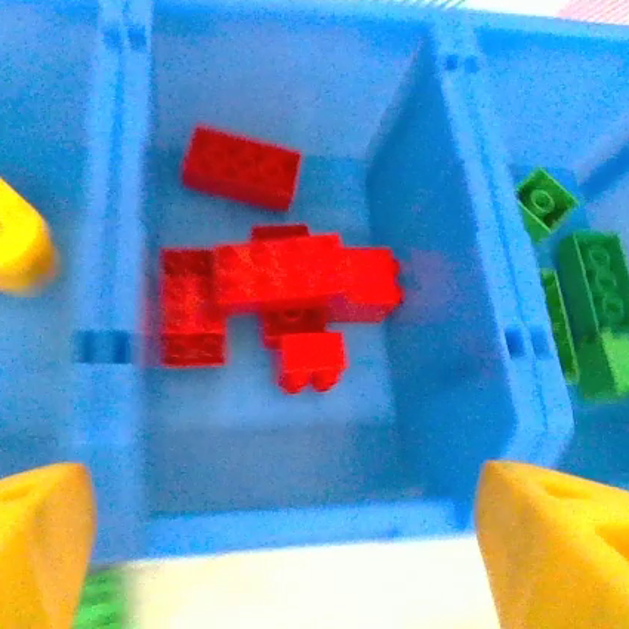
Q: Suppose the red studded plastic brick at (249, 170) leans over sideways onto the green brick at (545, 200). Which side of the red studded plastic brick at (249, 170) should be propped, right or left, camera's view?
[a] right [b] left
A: [a]
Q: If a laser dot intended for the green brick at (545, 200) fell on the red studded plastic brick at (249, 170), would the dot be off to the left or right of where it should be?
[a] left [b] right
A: [a]
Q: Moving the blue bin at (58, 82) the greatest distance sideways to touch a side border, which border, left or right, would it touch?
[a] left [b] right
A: [b]
